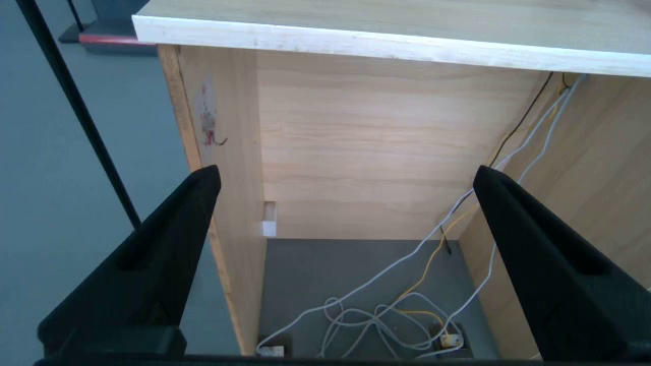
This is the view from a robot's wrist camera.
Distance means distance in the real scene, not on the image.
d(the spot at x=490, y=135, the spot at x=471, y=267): 48.8 cm
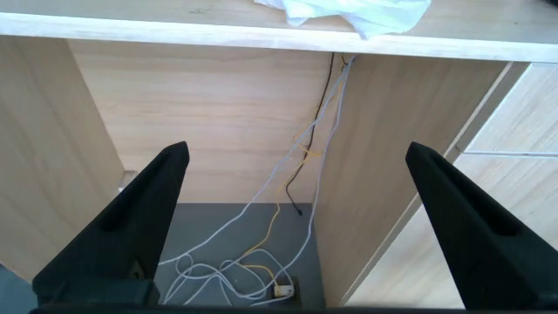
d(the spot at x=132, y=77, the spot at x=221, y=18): 66.9 cm
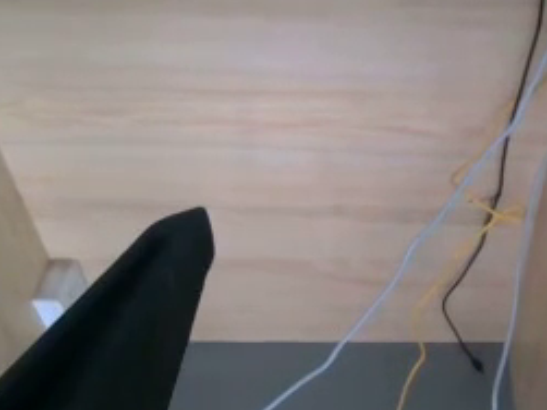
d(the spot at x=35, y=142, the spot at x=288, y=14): 39.1 cm
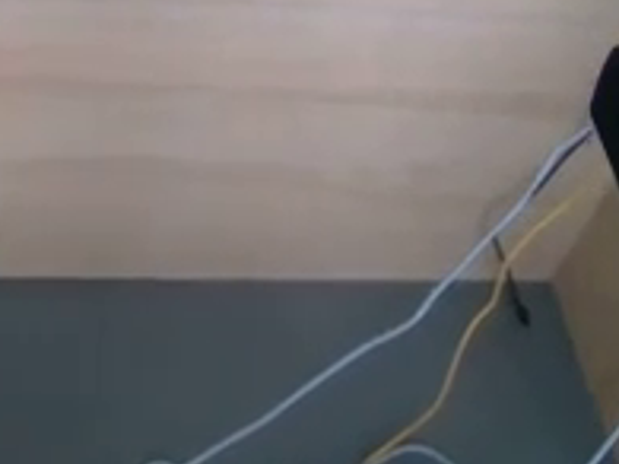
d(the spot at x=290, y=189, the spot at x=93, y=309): 25.6 cm
